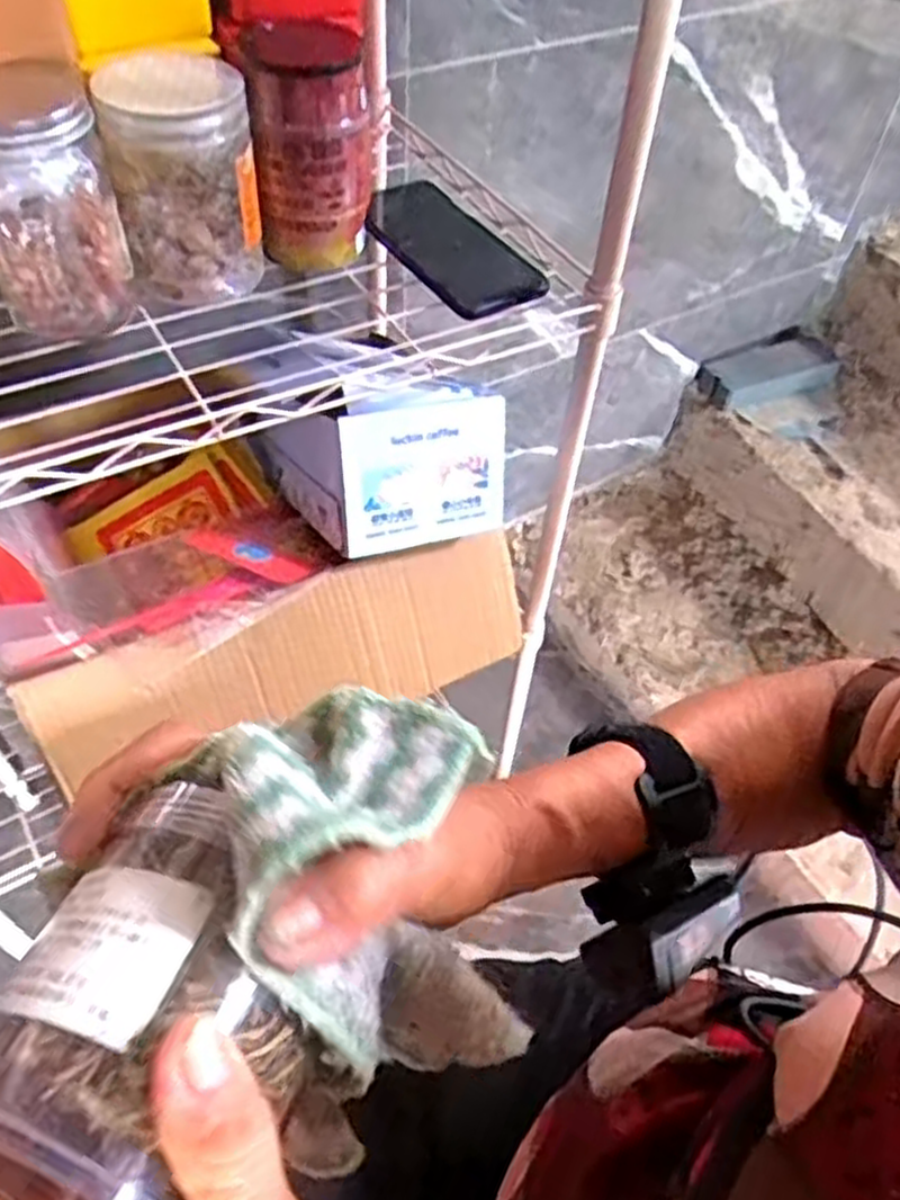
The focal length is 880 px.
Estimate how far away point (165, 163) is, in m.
0.515
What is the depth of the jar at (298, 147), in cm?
57.8
